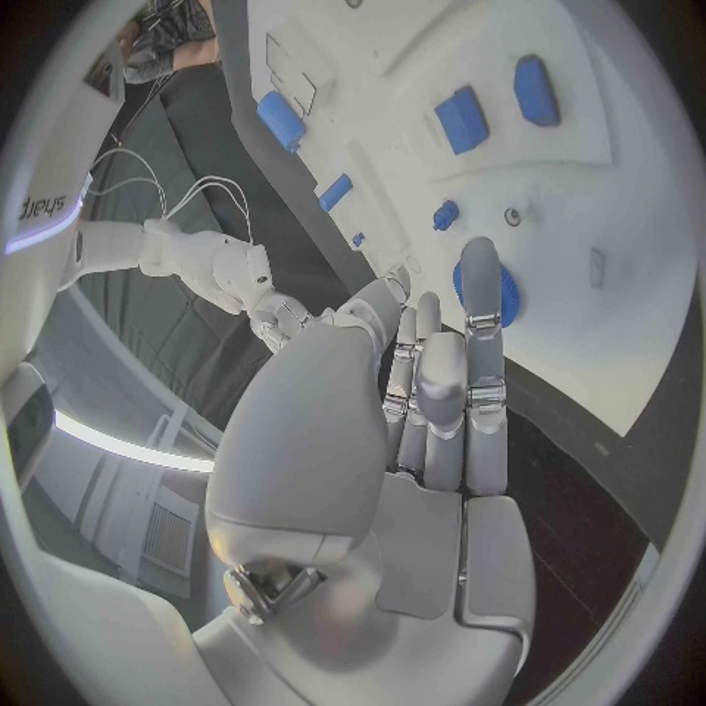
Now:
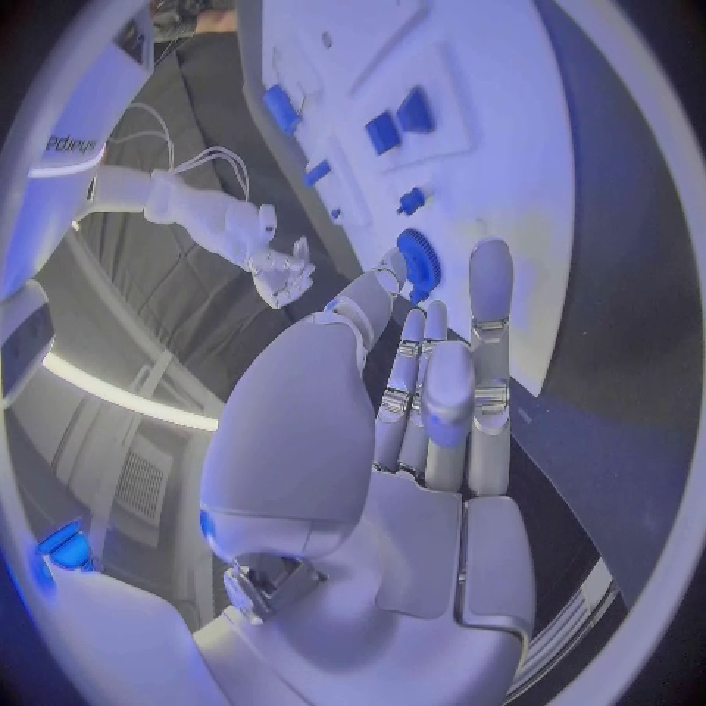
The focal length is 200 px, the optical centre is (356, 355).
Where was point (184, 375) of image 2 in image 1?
[203, 420]
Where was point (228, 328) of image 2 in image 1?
[244, 372]
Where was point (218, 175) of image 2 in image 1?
[216, 216]
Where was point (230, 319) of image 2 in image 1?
[244, 363]
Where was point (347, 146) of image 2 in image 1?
[376, 150]
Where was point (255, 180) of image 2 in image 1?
[254, 214]
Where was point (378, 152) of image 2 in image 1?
[461, 144]
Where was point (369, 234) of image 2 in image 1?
[403, 259]
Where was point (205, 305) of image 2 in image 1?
[217, 351]
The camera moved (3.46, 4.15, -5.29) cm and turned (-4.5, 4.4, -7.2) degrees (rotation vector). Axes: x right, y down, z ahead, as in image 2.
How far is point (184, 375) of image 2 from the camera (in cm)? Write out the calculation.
Same point in image 1: (203, 420)
Lens distortion: too large to triangulate
Depth ≈ 203.6 cm
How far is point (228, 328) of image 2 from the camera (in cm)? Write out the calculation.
Same point in image 1: (244, 372)
Lens distortion: too large to triangulate
Depth ≈ 111.0 cm
